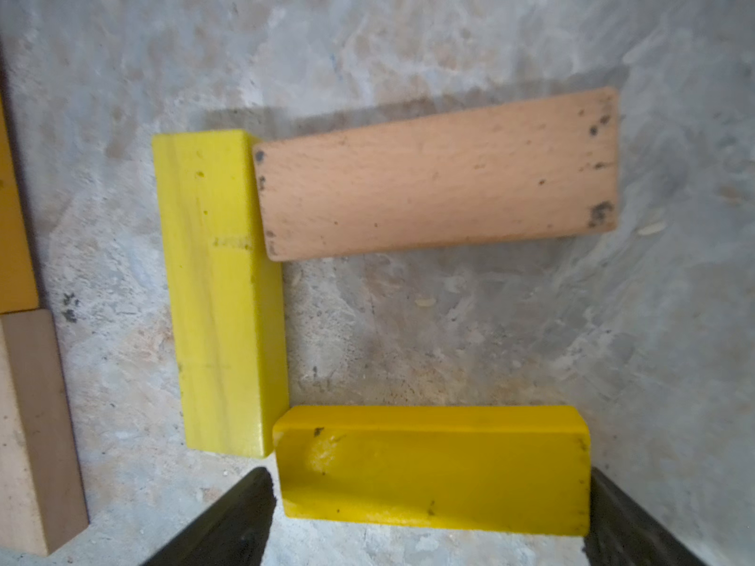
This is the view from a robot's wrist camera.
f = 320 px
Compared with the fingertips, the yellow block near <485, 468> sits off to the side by 17 mm right.
